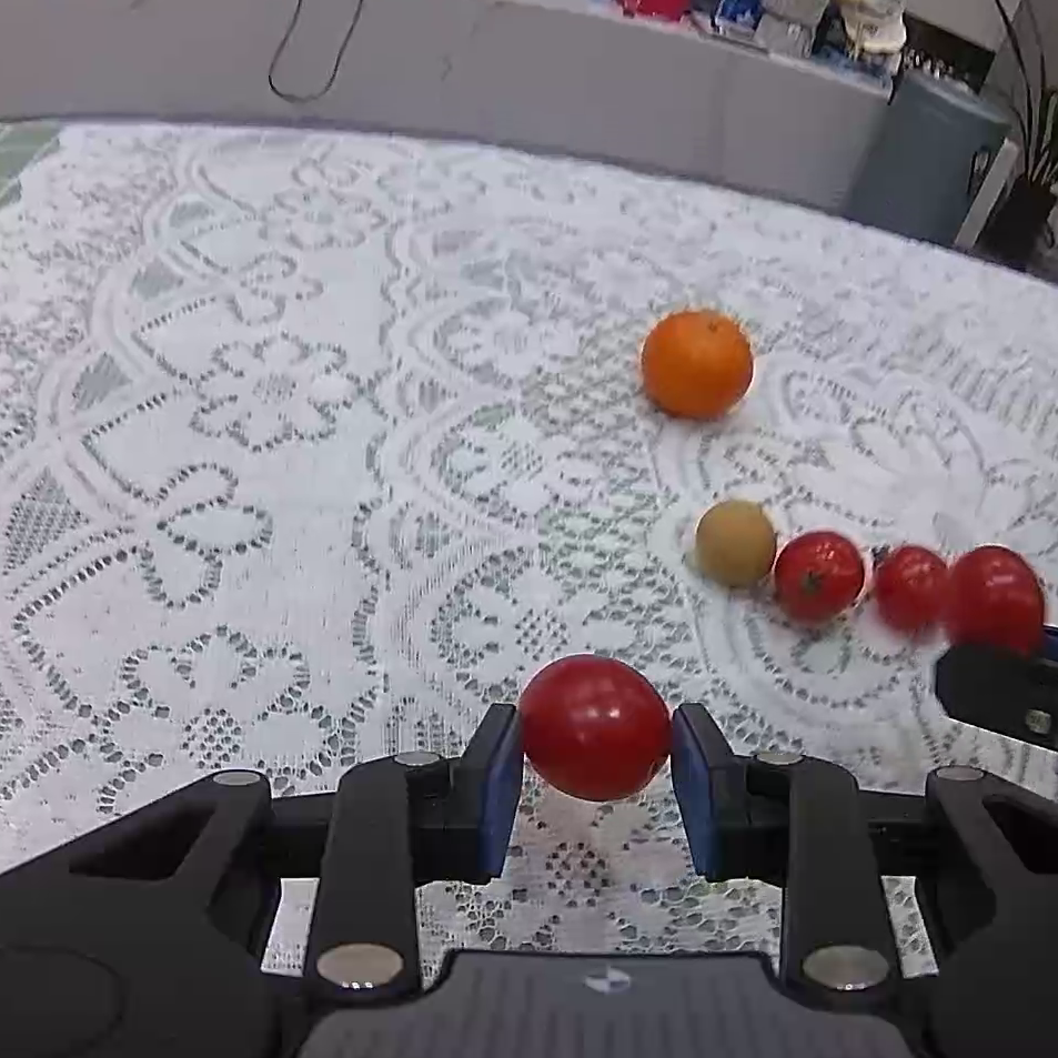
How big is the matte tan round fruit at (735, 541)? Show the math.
True size ≈ 2.9 cm
Edge pixels: (731, 590), (740, 499)
Apparent size = √((740 - 731)² + (590 - 499)²) = 91 px
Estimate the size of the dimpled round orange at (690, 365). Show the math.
True size ≈ 4.5 cm
Edge pixels: (640, 365), (754, 365)
Apparent size = 754 - 640 = 114 px
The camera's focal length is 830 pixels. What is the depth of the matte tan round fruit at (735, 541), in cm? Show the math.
Distance = focal length × true size / apparent size = 830 × 2.9 / 91 = 26.5 cm
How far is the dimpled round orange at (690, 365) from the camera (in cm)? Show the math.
Distance = focal length × true size / apparent size = 830 × 4.5 / 114 = 32.8 cm
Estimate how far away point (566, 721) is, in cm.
15.0
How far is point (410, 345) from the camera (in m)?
0.317
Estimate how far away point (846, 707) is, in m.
0.247
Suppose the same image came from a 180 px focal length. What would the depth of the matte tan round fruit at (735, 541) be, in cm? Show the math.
Distance = focal length × true size / apparent size = 180 × 2.9 / 91 = 5.7 cm
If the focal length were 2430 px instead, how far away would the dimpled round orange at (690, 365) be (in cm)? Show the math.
Distance = focal length × true size / apparent size = 2430 × 4.5 / 114 = 95.9 cm
